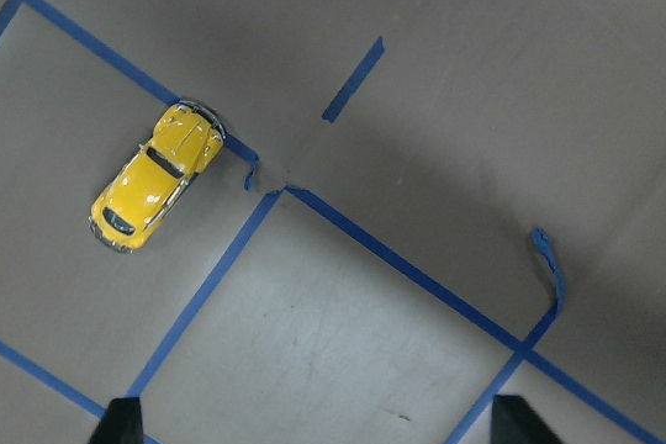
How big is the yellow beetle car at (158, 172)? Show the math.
Real span ≈ 12.7 cm
Opposite edges: (104, 242), (209, 109)
Span in pixels = sqrt((209 - 104)^2 + (242 - 109)^2) = 169 px
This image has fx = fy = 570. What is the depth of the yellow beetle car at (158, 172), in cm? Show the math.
Distance = focal length * real span / span in pixels = 570 * 12.7 / 169 = 42.8 cm
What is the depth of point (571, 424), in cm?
47.5
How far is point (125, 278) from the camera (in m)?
0.454
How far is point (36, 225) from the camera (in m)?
0.447
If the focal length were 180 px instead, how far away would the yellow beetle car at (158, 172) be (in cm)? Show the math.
Distance = focal length * real span / span in pixels = 180 * 12.7 / 169 = 13.5 cm
